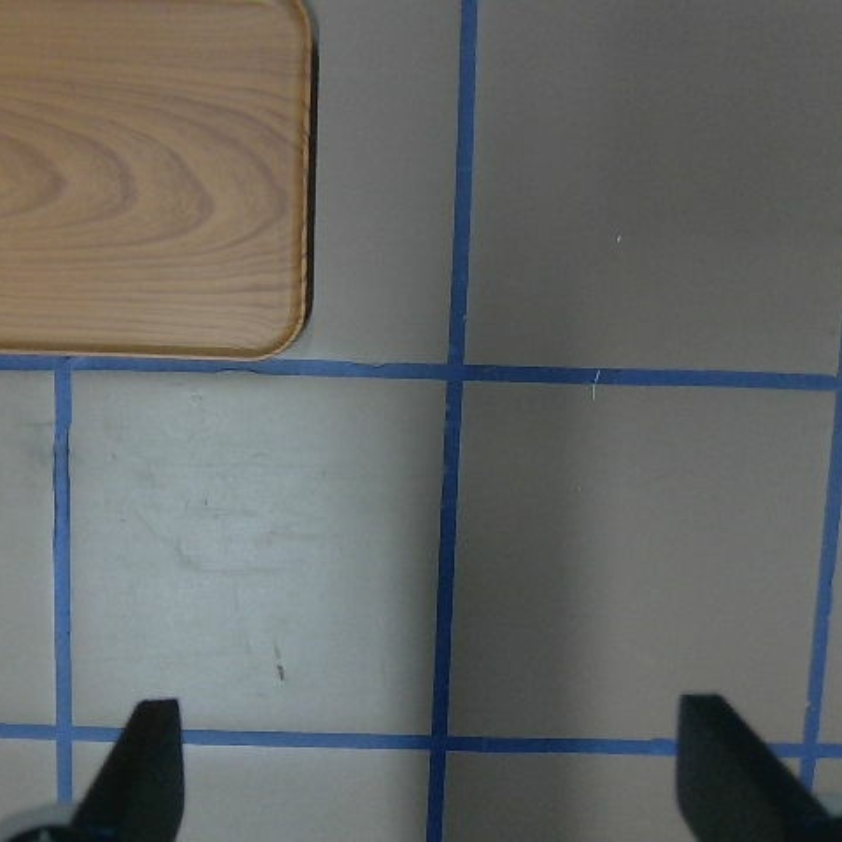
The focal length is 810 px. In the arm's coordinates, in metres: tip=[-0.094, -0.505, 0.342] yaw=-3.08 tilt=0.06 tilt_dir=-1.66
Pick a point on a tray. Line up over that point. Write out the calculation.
Tray: pixel (37, 176)
Spot straight below the gripper: (380, 488)
Error right in the picture ≈ -0.201 m
Error up in the picture ≈ 0.193 m
Picture right, in the arm's axes = (cos(yaw), sin(yaw)) = (cos(-3.08), sin(-3.08)) = (-0.998, -0.062)
Picture up, in the arm's axes = (-sin(yaw), cos(yaw)) = (0.062, -0.998)
Move = error right · picture right + error up · picture up = -0.201 · (-0.998, -0.062) + 0.193 · (0.062, -0.998) = (0.213, -0.180) m
New position = tip + move = (-0.094, -0.505) + (0.213, -0.180) = (0.119, -0.685) m
Distance to move = √(0.213² + (-0.180)²) = 0.279 m
Lined up before moving (within 0.02 m)? 0.279 ≥ 0.02, so no
